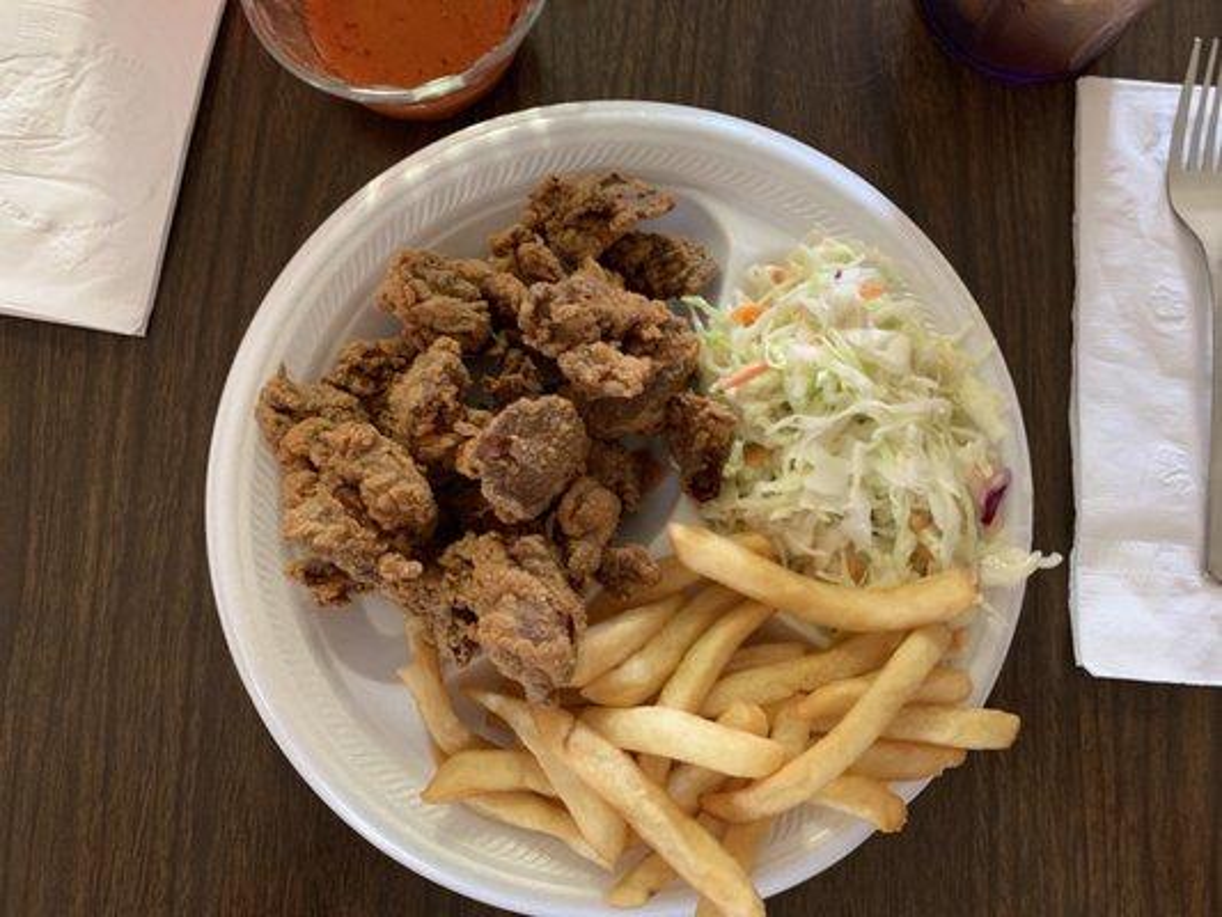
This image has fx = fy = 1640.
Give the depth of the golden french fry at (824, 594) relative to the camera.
19.1 in
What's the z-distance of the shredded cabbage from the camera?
20.7 in
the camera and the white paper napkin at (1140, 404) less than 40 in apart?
yes
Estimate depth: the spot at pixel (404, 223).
21.0 in
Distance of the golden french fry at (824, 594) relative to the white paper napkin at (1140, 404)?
5.4 in
